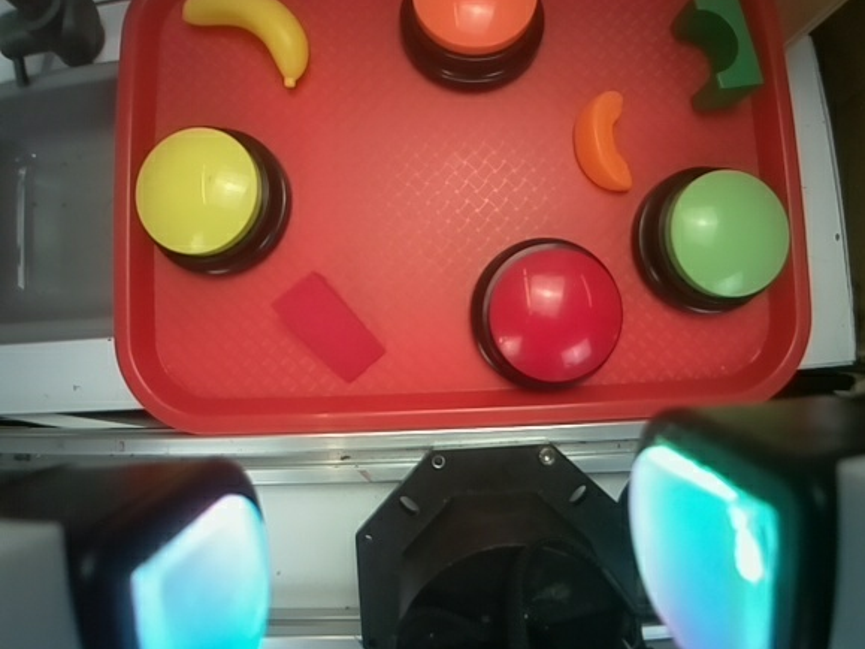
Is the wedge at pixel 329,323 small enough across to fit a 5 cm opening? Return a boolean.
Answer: true
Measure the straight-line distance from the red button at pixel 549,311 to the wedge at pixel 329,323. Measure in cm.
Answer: around 12.2 cm
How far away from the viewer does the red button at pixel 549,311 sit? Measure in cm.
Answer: around 26.3 cm
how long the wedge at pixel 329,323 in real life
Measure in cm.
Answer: around 6.3 cm
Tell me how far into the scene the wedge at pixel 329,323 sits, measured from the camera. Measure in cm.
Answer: around 27.8 cm
